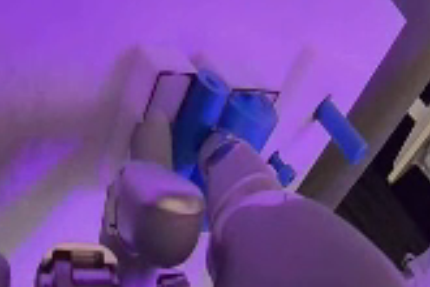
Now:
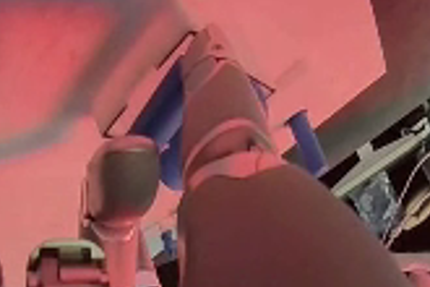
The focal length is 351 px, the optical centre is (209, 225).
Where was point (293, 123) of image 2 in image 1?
[320, 115]
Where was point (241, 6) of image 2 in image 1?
[216, 23]
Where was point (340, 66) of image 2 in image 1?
[353, 37]
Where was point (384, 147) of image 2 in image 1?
out of view
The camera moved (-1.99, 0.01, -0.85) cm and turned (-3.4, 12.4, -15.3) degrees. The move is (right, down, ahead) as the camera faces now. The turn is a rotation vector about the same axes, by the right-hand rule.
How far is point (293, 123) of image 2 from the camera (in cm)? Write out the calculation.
Match in image 1: (320, 115)
Lens distortion: too large to triangulate
Depth by eye ≈ 27.1 cm
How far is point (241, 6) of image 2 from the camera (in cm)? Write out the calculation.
Match in image 1: (216, 23)
Lens distortion: too large to triangulate
Depth by eye ≈ 13.7 cm
